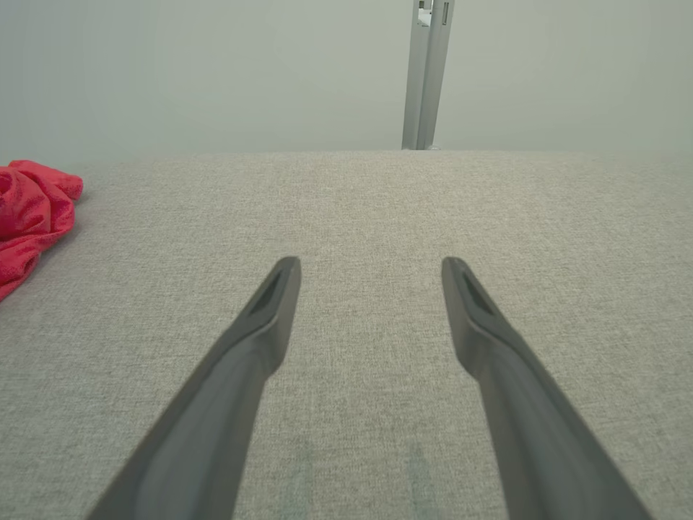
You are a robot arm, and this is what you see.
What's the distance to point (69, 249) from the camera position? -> Around 0.262 meters.
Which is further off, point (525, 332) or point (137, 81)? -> Point (137, 81).
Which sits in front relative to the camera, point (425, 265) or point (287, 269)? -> Point (287, 269).
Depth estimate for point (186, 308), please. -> Around 0.217 meters.
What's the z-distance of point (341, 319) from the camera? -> Around 0.208 meters.
